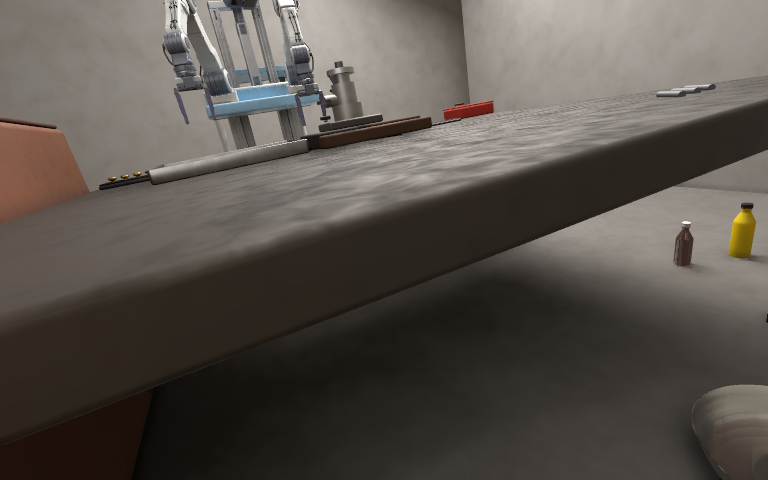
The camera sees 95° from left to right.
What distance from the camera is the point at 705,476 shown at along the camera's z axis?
2.281 ft

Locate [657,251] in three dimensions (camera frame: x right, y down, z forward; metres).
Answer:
(1.237, 0.052, 1.589)

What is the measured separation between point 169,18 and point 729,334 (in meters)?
2.050

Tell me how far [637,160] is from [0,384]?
575 mm

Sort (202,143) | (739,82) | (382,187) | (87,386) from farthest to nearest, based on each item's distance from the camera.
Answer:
(202,143)
(739,82)
(382,187)
(87,386)

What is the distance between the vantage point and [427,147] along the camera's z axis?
695 mm

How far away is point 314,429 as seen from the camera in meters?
0.971

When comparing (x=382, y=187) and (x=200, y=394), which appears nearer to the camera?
(x=382, y=187)

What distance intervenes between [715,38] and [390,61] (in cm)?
279.3

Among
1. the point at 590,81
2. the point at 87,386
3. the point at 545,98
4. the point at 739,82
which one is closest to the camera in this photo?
the point at 87,386

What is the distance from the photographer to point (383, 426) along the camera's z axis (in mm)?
941

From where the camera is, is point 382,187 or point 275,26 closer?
point 382,187

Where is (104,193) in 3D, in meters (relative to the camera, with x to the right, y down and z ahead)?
(-0.854, -0.142, 1.074)

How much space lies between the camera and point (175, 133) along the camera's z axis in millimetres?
3241

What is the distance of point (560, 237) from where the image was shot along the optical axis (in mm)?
1923

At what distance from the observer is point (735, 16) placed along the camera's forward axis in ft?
6.292

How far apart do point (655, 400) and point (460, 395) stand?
476 millimetres

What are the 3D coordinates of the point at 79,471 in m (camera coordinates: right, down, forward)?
(-0.620, 0.472, 0.716)

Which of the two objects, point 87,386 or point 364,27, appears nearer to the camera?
point 87,386

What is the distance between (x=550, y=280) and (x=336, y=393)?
1006 mm

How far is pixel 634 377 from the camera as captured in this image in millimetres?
951

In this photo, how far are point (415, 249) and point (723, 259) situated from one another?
1767mm

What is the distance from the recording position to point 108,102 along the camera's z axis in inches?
117.70
